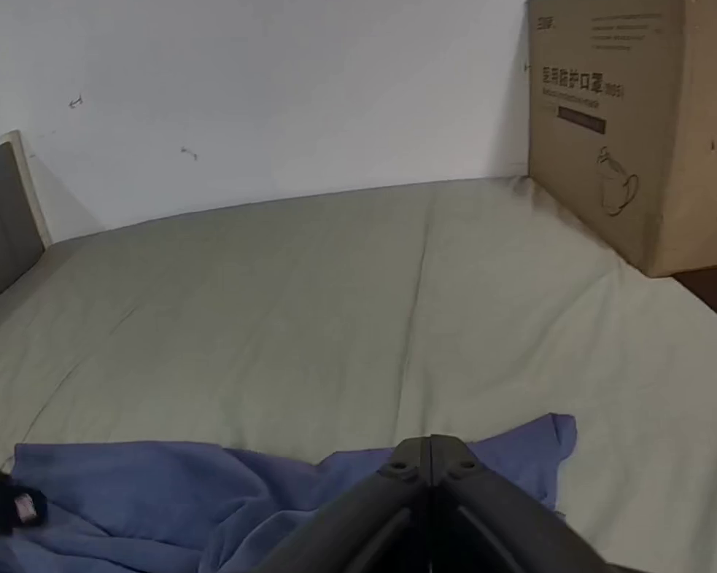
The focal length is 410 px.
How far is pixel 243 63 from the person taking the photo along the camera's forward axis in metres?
0.928

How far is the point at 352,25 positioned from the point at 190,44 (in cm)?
41.6

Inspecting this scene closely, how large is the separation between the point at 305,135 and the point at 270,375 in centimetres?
72.9

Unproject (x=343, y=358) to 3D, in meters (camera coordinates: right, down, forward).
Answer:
(-0.020, 0.087, 0.502)

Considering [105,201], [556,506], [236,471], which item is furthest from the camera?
[105,201]

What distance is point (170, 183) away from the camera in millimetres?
1079

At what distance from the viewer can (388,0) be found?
0.852m

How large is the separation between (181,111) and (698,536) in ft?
4.131

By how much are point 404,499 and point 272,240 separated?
80.5 centimetres

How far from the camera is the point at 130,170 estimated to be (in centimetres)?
105.6

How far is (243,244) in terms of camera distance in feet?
2.801

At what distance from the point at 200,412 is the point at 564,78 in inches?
36.07

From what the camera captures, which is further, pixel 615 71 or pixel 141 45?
pixel 141 45

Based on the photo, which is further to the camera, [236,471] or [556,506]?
[236,471]

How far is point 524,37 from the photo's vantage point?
2.910ft

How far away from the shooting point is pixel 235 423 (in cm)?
43.1

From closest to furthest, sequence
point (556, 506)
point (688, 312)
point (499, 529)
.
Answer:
point (499, 529) → point (556, 506) → point (688, 312)

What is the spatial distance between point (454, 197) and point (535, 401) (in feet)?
2.131

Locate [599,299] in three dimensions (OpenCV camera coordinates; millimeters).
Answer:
(343, 21, 523)

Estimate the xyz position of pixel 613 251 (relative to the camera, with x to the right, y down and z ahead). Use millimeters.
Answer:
(452, -62, 642)

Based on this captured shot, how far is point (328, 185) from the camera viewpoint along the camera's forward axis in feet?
3.588

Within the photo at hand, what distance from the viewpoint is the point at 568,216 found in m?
0.787

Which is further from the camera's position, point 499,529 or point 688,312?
point 688,312
